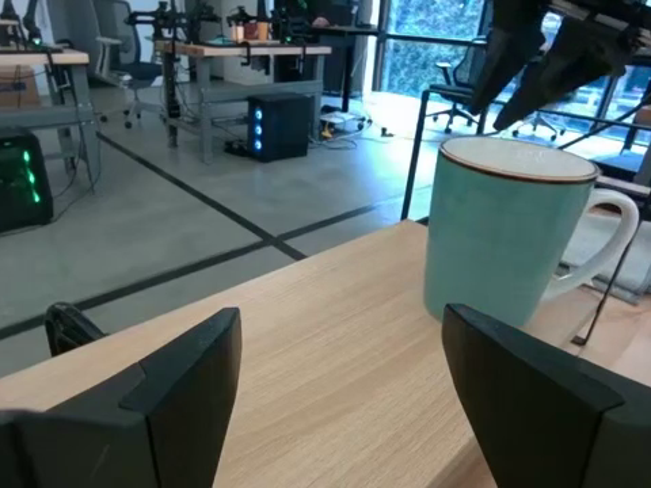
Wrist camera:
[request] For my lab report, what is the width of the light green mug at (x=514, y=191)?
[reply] 15.1 cm
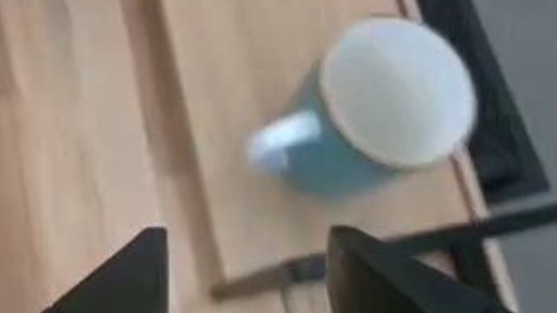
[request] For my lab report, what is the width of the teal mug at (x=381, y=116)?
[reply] 8.0 cm
